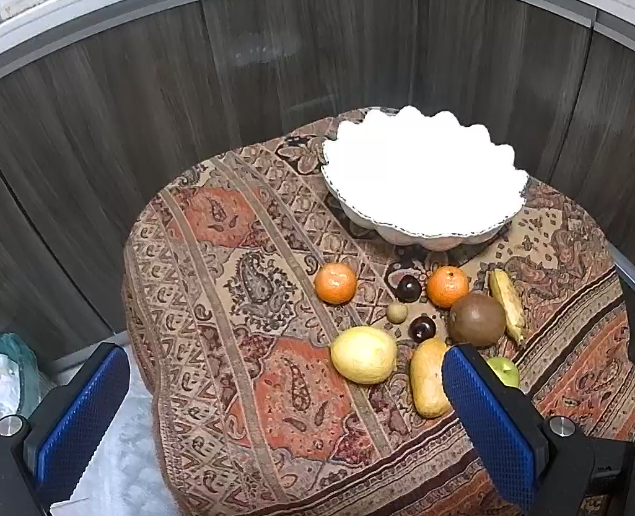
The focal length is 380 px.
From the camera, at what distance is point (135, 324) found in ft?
1.406

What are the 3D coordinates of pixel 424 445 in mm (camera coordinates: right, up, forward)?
(100, -171, 311)

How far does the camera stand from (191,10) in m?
0.458

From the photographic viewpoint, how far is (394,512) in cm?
27.1

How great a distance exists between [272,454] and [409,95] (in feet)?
2.580

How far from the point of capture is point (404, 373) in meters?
0.360

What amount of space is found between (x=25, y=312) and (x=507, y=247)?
2.955ft

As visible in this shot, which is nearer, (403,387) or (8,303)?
(403,387)

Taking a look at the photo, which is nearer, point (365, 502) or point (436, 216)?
point (365, 502)

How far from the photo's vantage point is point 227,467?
0.291 metres

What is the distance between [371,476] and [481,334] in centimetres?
16.9

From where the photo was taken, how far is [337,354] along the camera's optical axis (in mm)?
342

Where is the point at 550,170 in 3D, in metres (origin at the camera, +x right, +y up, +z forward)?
(0.415, 0.146, 0.570)

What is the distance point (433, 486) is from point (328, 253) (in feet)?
0.961

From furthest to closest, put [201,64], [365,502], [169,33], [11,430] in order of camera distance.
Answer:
[201,64] > [169,33] > [365,502] > [11,430]

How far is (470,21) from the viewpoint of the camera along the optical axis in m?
0.553

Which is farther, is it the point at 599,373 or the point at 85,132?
the point at 85,132

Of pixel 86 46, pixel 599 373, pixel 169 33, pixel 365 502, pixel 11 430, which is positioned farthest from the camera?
pixel 169 33

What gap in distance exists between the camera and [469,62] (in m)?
0.610

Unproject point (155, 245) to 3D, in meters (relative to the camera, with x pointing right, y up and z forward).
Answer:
(-0.217, 0.015, 0.480)

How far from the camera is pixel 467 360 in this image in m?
0.102

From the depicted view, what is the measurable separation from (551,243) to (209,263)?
1.516ft

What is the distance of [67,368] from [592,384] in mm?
1081
